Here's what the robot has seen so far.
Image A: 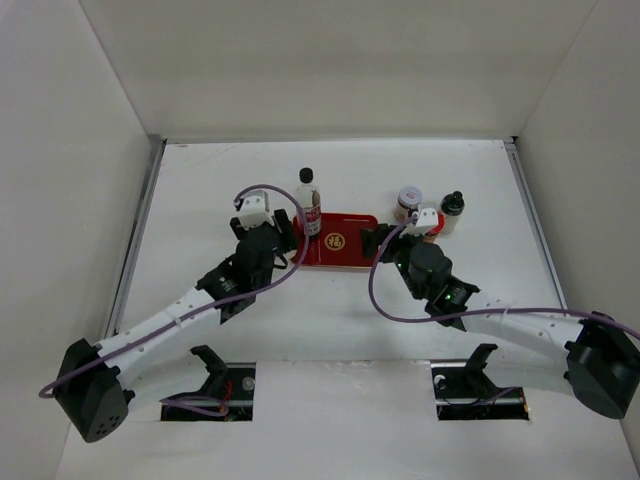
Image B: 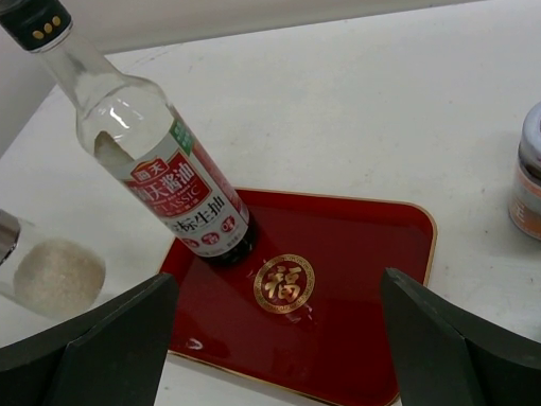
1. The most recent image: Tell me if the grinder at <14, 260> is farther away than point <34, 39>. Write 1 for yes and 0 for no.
1
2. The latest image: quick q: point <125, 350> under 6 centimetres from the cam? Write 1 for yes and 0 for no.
0
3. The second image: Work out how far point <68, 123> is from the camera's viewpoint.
About 65.8 centimetres
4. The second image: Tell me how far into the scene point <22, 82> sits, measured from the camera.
About 77.3 centimetres
